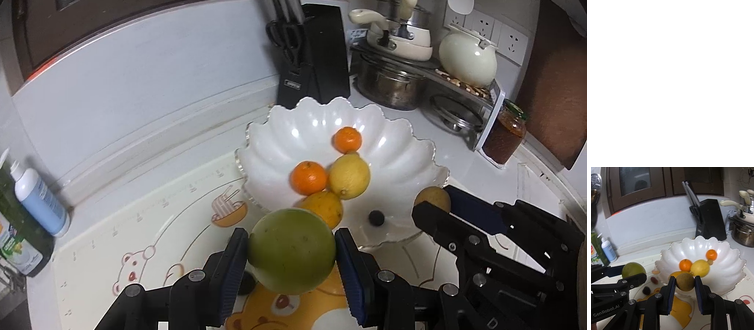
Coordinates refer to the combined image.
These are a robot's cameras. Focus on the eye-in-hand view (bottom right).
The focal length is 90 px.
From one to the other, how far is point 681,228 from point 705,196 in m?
0.24

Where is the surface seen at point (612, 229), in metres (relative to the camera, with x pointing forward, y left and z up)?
(0.438, 0.357, 0.118)

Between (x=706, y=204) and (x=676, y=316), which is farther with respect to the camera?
(x=706, y=204)

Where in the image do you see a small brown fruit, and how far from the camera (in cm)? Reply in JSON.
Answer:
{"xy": [685, 282], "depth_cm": 10.6}

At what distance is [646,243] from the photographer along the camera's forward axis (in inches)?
19.85

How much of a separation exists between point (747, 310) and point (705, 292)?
0.149 ft

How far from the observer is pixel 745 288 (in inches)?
7.49

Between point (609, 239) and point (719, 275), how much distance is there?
610 millimetres

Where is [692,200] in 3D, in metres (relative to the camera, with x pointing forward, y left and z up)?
(0.365, -0.086, 0.224)

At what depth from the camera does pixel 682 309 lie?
19.8 centimetres

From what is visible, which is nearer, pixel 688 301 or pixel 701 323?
pixel 701 323

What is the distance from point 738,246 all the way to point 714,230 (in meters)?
0.16

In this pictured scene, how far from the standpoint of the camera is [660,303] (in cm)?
6.8

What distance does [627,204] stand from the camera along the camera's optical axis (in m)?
0.45

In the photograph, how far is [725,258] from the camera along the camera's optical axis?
0.971ft

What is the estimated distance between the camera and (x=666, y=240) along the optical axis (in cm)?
51.6

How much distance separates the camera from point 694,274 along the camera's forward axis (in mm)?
247

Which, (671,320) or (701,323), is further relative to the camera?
(671,320)
